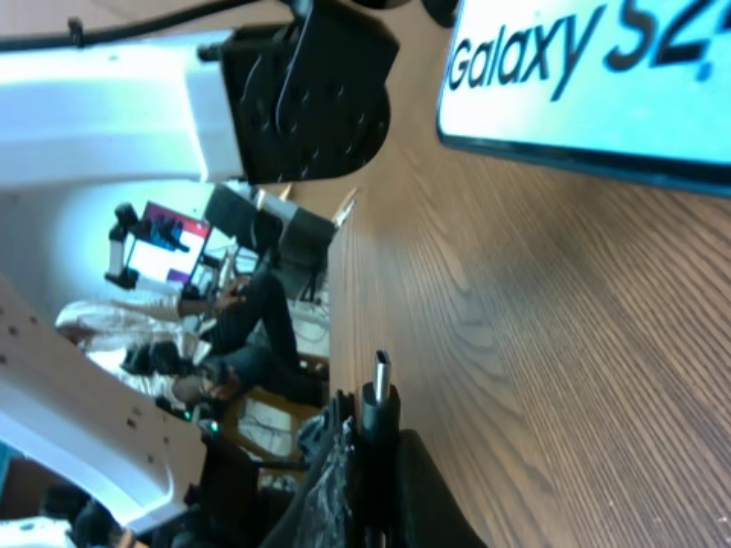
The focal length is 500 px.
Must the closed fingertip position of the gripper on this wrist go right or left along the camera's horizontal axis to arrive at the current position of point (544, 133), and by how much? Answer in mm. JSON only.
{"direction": "right", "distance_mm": 17}

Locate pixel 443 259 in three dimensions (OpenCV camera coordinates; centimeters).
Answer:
(7.6, -1.4, 47.2)

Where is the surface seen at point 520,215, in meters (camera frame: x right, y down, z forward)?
(0.122, -0.046, 0.383)

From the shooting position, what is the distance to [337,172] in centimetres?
21.6

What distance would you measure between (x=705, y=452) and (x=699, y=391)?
1.01 inches

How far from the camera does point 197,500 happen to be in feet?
1.168

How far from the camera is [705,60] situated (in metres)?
0.038

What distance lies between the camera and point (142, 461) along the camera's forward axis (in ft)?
1.095

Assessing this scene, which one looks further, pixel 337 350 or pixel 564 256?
pixel 337 350

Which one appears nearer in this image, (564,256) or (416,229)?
(564,256)

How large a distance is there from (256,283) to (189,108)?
2.436 meters

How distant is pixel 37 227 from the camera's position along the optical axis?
3193mm

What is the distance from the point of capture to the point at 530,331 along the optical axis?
32.3cm

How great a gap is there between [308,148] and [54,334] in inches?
8.50

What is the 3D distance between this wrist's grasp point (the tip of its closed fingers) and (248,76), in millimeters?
158

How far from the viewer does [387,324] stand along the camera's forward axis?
1.761 ft

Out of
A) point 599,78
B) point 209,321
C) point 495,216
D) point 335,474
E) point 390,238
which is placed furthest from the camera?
point 209,321

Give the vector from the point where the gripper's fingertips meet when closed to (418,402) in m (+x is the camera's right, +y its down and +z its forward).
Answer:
(0.041, 0.075, 0.325)

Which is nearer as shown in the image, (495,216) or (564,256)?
(564,256)

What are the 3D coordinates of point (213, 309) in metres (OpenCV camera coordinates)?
(-0.856, 0.203, 2.854)

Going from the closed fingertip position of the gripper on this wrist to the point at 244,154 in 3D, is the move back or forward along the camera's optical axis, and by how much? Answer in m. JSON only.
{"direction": "forward", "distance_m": 0.117}

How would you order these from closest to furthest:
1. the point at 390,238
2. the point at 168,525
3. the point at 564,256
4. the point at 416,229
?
the point at 564,256 → the point at 168,525 → the point at 416,229 → the point at 390,238

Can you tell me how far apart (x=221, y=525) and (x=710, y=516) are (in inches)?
12.22

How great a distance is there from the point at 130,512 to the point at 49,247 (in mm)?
3447

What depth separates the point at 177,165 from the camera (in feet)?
0.715

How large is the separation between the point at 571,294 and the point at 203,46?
0.792 feet

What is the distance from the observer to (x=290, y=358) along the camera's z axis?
2438mm
